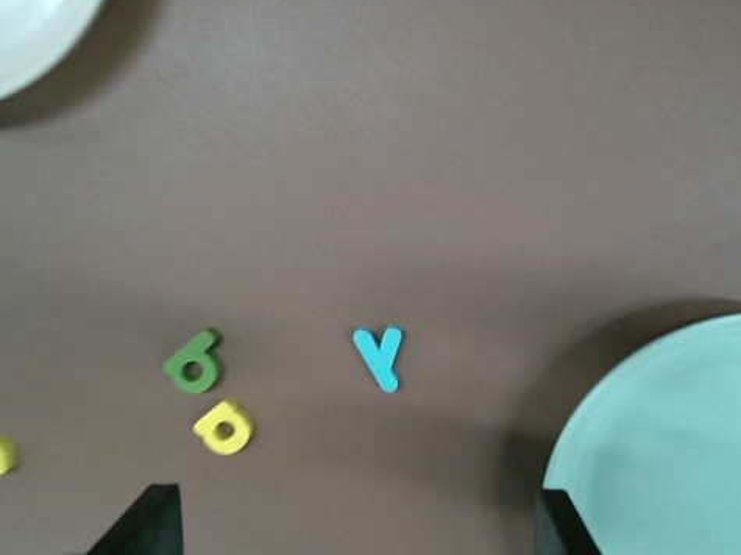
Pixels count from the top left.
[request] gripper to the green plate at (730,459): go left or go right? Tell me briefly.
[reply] It's right for the green plate.
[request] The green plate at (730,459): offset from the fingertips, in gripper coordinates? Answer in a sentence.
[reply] It's 0.176 m right, 0.044 m down and 0.130 m forward in the gripper's frame.
